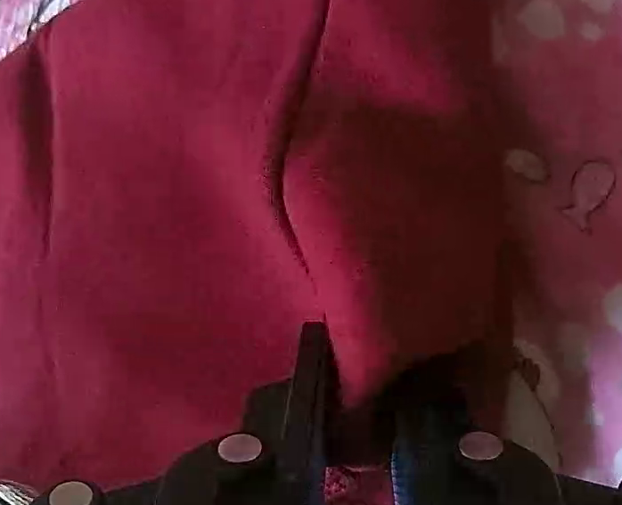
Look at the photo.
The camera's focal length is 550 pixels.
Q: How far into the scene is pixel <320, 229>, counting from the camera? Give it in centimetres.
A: roughly 11.7 cm
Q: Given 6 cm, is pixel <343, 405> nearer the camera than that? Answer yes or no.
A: no
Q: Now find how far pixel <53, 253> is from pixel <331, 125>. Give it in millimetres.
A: roughly 154 mm
